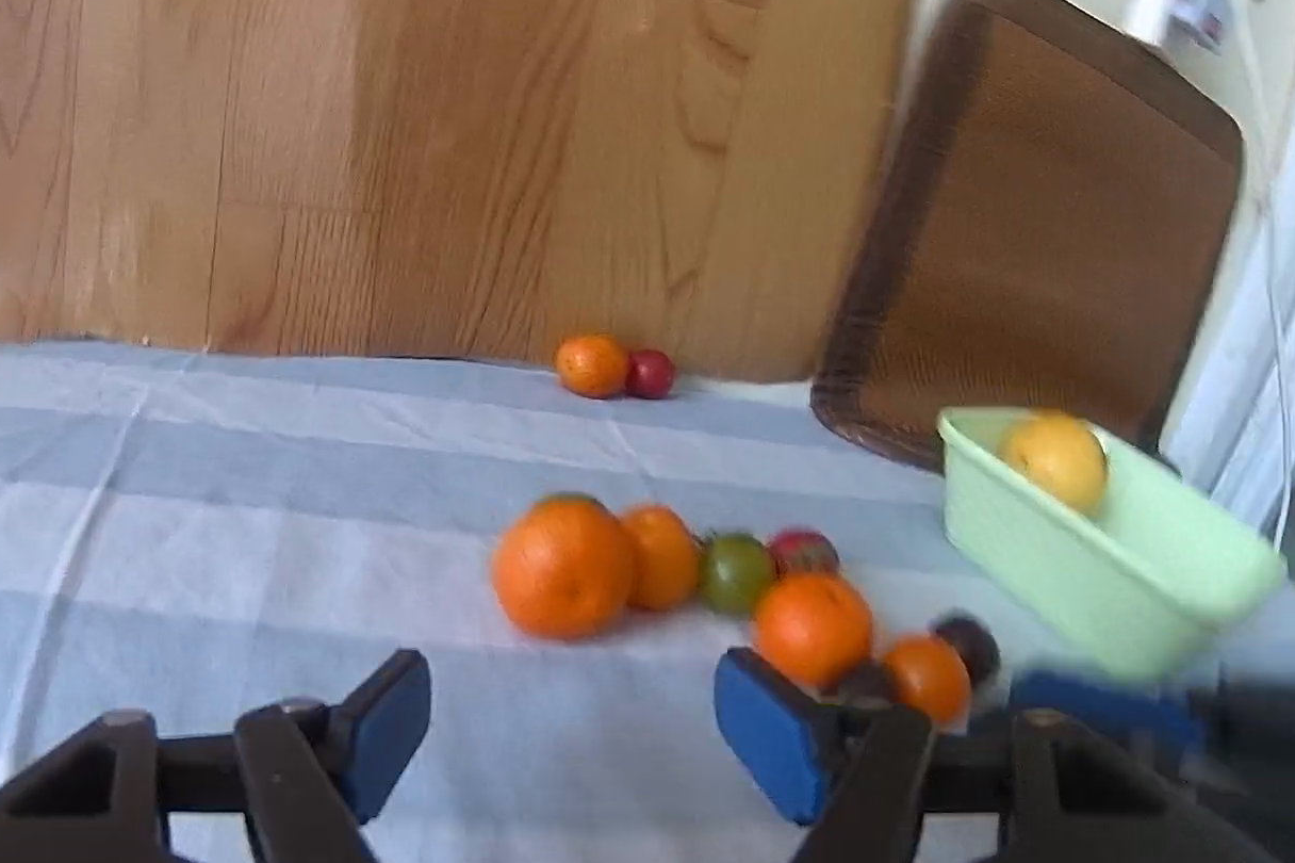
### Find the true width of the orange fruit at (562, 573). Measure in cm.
4.3 centimetres

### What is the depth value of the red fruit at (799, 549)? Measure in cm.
About 26.7 centimetres.

